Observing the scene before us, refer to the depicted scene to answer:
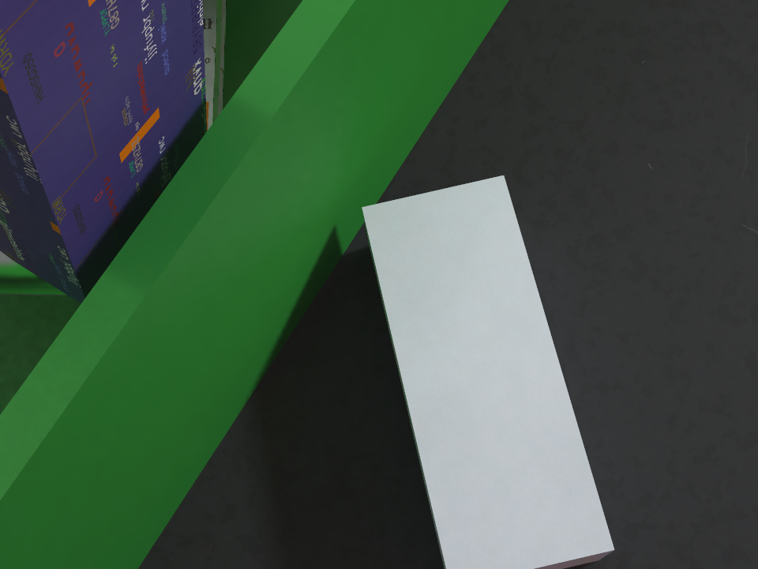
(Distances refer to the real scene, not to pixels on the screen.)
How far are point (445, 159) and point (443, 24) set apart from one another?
0.06 m

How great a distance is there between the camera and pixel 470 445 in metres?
0.31

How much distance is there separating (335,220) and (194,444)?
90mm

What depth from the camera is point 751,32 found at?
39.5 centimetres

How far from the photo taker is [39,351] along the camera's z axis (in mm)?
364

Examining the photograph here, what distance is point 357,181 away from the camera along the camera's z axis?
1.135 ft

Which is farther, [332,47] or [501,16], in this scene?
[501,16]

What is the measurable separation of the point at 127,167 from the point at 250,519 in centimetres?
14.4

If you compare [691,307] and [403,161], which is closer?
[691,307]

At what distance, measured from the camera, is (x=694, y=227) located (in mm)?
368

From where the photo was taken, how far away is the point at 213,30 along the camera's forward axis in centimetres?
39.0

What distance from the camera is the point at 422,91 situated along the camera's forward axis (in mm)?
363

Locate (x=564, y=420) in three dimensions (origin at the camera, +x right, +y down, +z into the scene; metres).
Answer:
(0.058, 0.043, 0.311)

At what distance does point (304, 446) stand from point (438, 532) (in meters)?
0.07

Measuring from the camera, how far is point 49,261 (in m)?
0.26

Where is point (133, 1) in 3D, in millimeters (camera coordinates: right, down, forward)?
(-50, -58, 202)
